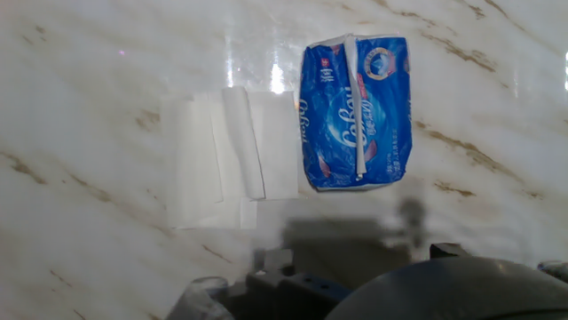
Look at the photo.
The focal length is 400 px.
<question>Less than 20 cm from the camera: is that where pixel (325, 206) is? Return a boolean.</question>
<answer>false</answer>
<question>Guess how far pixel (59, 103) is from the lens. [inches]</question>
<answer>~16.6 in</answer>
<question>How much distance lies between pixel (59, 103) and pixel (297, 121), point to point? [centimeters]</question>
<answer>~24.9 cm</answer>
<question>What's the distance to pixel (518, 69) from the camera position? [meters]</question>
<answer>~0.426 m</answer>
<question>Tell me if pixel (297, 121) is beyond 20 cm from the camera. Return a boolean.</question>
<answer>true</answer>
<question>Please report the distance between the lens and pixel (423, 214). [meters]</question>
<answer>~0.433 m</answer>
